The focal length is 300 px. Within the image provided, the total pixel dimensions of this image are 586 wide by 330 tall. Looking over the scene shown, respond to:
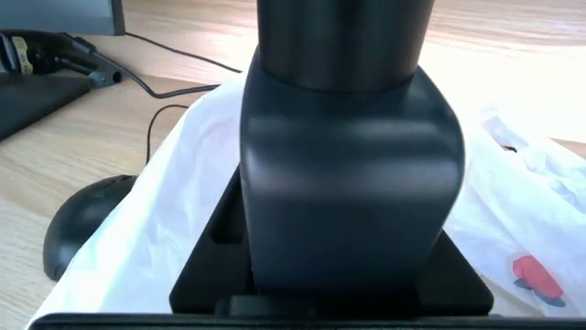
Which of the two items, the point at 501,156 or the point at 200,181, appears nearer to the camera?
the point at 200,181

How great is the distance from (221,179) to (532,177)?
19.9 cm

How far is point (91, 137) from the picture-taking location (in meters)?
0.33

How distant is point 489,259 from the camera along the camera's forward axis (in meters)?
0.20

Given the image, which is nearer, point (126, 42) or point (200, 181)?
point (200, 181)

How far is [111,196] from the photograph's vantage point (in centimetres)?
20.7

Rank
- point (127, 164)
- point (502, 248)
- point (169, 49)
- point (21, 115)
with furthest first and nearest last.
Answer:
1. point (169, 49)
2. point (21, 115)
3. point (127, 164)
4. point (502, 248)

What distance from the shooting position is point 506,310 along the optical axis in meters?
0.18

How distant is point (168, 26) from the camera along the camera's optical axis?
1.358 feet

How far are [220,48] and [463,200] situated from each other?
350mm

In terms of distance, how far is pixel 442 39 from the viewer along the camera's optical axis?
0.33 m

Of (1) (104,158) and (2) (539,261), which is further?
(1) (104,158)

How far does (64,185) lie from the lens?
26.2 cm

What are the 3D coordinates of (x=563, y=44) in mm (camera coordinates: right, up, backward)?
(273, 123, -305)

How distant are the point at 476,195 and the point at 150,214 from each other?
0.675 feet

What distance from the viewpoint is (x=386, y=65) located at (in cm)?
5.1

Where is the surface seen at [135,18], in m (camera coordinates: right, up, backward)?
(-0.220, 0.206, -0.420)

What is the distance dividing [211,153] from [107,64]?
0.38 metres

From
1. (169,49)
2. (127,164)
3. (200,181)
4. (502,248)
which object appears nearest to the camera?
(200,181)

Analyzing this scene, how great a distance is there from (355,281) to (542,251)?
7.04 inches

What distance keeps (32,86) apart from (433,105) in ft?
1.68

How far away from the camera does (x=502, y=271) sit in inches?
7.72

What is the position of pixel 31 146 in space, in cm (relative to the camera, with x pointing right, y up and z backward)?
(-26.9, 2.1, -31.0)
